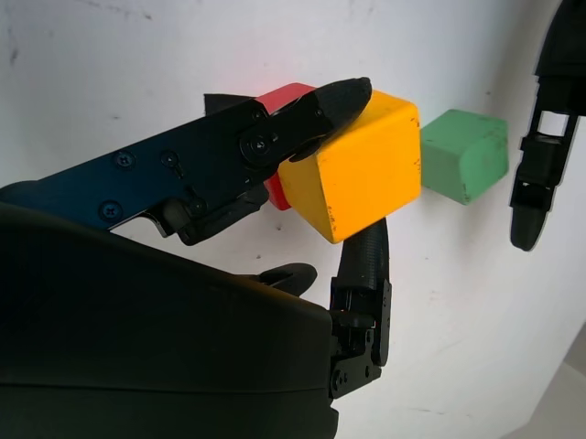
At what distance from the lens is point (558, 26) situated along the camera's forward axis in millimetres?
222

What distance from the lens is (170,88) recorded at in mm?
186

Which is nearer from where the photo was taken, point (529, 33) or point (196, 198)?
point (196, 198)

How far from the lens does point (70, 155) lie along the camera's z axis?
177 millimetres

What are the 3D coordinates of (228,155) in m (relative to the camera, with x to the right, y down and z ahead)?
(-0.017, -0.016, 0.086)

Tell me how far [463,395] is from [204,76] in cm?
58.7

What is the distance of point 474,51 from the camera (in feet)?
0.897

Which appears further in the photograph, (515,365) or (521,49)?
(515,365)

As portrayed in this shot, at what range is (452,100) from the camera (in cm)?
28.4

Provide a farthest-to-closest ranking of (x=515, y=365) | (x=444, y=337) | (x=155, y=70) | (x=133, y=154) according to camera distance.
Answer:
1. (x=515, y=365)
2. (x=444, y=337)
3. (x=155, y=70)
4. (x=133, y=154)

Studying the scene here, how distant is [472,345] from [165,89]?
0.496 metres

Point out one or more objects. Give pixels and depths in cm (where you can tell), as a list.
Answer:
- red block (279, 100)
- yellow block (352, 176): 14.1 cm

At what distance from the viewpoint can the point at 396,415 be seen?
18.53 inches

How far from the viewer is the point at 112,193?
0.071m

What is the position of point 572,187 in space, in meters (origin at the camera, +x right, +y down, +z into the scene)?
(0.335, -0.041, 0.439)

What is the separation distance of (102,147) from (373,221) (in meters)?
0.141

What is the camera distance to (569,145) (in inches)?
9.53

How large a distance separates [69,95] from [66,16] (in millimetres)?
33
